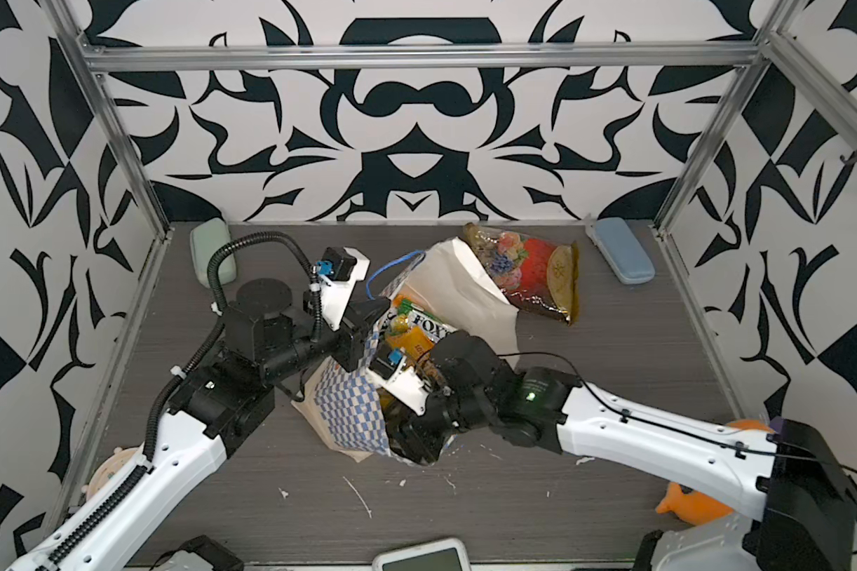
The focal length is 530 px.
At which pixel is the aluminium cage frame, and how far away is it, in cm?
(754, 55), 93.8 cm
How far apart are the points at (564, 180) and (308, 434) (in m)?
0.787
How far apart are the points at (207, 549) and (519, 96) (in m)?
0.929
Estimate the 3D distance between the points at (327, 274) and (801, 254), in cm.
79.4
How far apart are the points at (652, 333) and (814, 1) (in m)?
0.626
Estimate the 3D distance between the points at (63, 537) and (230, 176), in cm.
88.4
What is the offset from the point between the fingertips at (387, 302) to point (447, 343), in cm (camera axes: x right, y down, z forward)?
7.0, 4.2, -9.4
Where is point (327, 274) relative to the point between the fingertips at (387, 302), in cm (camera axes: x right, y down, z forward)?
-6.6, -3.6, -11.4
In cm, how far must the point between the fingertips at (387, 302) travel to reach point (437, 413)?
15.6
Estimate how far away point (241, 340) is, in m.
0.529
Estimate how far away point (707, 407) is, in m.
0.976
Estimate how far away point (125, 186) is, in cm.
115.3
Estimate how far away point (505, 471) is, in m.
0.875
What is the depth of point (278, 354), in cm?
58.3
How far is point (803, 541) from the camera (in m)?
0.411
